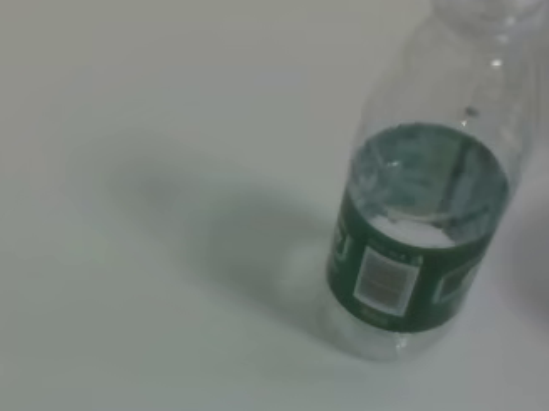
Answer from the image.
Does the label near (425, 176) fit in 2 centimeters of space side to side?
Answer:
no
